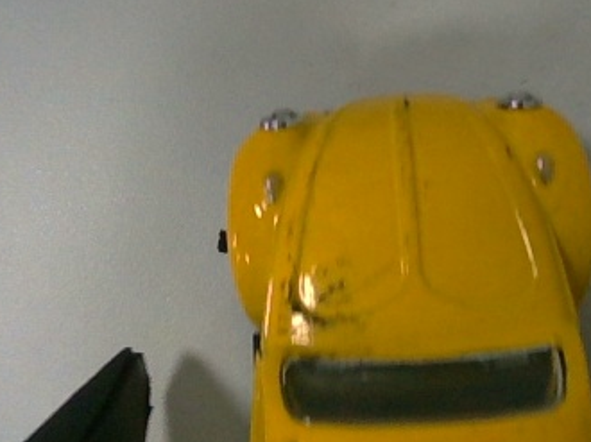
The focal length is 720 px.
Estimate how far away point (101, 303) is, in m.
0.116
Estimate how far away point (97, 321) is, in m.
0.116
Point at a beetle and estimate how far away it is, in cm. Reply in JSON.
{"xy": [416, 353], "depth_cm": 7.8}
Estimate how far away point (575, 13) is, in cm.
11.9
